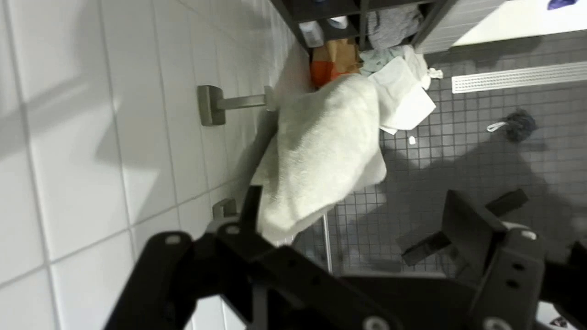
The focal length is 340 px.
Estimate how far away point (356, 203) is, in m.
1.746
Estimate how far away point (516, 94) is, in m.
1.420
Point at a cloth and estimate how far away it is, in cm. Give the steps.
Position in the image: (394, 22)
Edges: (368, 31), (420, 22)
Span in pixels = sqrt((420 - 368)^2 + (31 - 22)^2) = 53 px
True span: about 17.0 cm
Depth = focal length * true span / span in pixels = 340 * 17.0 / 53 = 109.1 cm
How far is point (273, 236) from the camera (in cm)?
44.2
